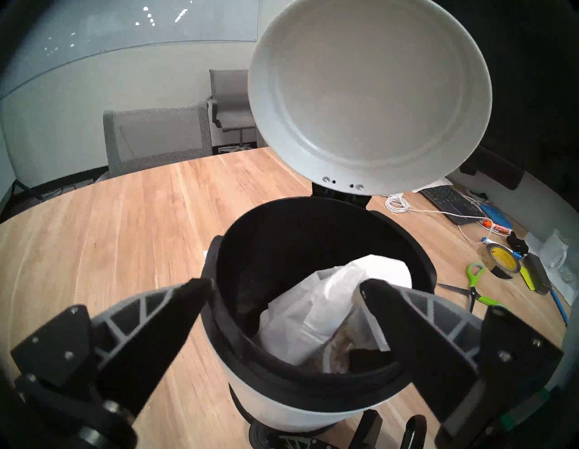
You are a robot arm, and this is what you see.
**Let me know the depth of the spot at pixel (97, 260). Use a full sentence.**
The range from the camera to the spot at pixel (97, 260) is 16.5 in.

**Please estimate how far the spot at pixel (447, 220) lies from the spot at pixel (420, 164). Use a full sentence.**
Taking depth into account, the spot at pixel (447, 220) and the spot at pixel (420, 164) are 22.5 in apart.

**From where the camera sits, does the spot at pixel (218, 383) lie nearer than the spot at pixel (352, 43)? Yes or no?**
no

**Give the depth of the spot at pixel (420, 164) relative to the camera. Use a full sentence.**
In this image, the depth of the spot at pixel (420, 164) is roughly 7.3 in.

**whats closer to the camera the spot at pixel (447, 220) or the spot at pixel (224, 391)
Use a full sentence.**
In this photo, of the spot at pixel (447, 220) and the spot at pixel (224, 391), the one closer to the camera is the spot at pixel (224, 391).

